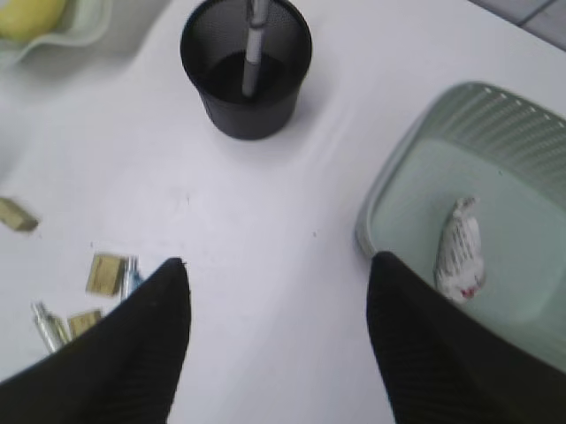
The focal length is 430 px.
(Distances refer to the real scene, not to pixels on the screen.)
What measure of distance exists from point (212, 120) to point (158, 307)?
0.888 ft

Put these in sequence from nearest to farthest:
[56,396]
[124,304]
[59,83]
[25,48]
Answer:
[56,396] < [124,304] < [25,48] < [59,83]

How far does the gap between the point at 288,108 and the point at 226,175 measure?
7.8 cm

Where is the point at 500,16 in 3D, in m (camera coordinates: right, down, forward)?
(0.188, -0.156, 0.381)

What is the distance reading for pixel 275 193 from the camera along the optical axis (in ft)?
1.18

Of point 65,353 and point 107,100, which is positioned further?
point 107,100

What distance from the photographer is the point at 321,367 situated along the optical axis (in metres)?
0.35

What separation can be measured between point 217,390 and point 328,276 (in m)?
0.13

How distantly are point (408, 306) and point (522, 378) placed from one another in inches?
1.09

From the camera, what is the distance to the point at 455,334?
0.08m

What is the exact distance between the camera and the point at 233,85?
0.36m

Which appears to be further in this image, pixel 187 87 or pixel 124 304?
pixel 187 87

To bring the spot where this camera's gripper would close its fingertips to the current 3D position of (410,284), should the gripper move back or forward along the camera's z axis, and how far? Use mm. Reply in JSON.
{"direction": "back", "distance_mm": 22}

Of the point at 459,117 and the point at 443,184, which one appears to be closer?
the point at 459,117

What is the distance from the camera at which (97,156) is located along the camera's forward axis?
1.152 feet

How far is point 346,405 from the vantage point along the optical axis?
0.35 metres

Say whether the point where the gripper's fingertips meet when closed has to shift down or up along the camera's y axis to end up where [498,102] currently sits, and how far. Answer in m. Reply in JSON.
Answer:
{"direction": "up", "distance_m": 0.089}

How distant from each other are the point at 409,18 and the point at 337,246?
0.20 m

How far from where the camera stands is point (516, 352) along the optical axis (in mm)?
74

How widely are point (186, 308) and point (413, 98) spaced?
0.31 m

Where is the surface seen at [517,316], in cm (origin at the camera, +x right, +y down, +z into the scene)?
(19.2, 10.0, 36.1)

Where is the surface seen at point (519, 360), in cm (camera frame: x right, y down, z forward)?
(3.8, 2.7, 7.1)

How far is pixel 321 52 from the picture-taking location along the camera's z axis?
0.37 meters

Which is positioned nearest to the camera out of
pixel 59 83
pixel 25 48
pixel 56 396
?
pixel 56 396

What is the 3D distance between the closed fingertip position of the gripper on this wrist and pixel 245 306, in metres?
0.24

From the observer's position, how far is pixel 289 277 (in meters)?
0.36

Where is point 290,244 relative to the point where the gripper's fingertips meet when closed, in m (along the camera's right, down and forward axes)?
(0.006, 0.015, 0.236)
